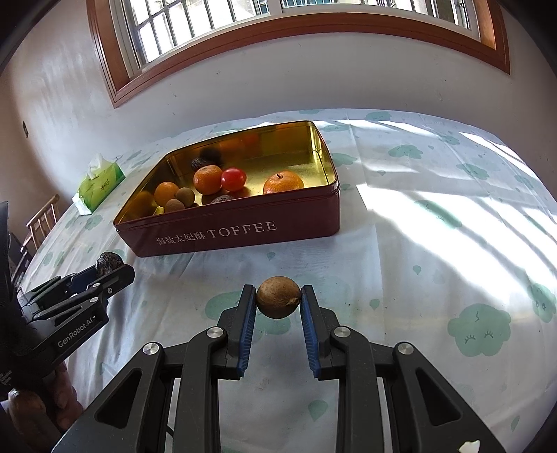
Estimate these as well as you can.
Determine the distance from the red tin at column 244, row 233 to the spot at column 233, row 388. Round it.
12 cm
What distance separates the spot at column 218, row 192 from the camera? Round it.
27 cm
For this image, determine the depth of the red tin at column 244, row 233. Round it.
18 cm
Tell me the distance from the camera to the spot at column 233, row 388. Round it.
11 cm
